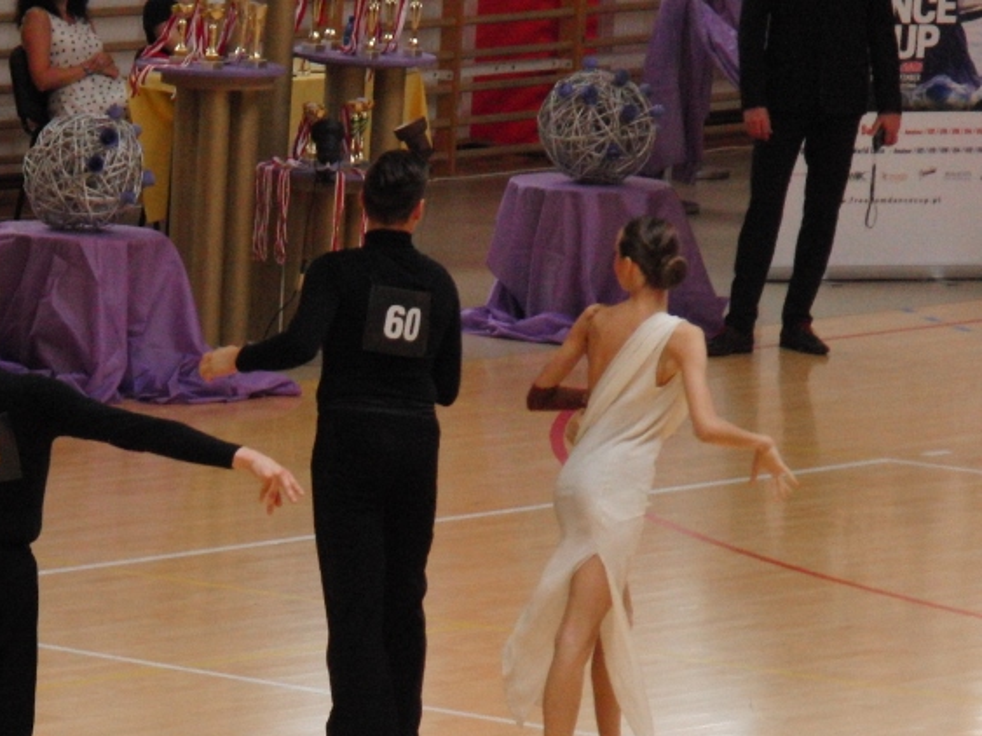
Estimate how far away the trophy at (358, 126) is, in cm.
4320.0
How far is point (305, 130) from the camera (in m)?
43.15
